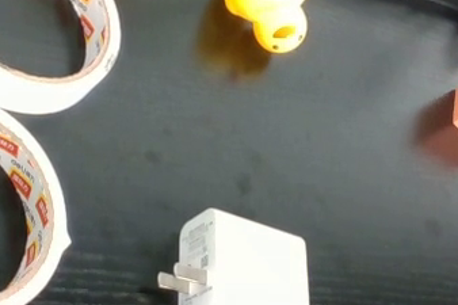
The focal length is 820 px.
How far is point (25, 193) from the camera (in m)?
0.338
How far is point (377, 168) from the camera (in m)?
0.496
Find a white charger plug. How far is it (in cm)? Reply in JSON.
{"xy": [243, 275], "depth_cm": 35.3}
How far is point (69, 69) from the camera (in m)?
0.385
